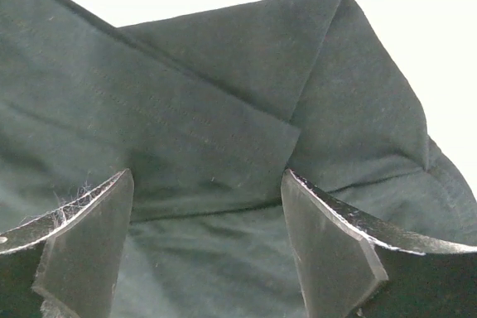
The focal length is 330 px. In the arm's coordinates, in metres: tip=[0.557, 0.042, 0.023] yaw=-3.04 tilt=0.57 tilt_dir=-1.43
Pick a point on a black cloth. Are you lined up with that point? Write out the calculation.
Black cloth: pixel (209, 101)
Spot straight below the gripper: (206, 178)
Gap right in the image ≈ 0.002 m
Gap up in the image ≈ 0.036 m
Image right, in the arm's axes = (cos(yaw), sin(yaw)) = (cos(-3.04), sin(-3.04)) = (-0.995, -0.101)
Image up, in the arm's axes = (-sin(yaw), cos(yaw)) = (0.101, -0.995)
Move = gap right × image right + gap up × image up = 0.002 × (-0.995, -0.101) + 0.036 × (0.101, -0.995) = (0.002, -0.036) m
Goal = tip + move = (0.557, 0.042) + (0.002, -0.036) = (0.559, 0.006) m
Distance to move = √(0.002² + (-0.036)²) = 0.036 m
Lined up (within 0.02 m)? 0.036 ≥ 0.02, so no
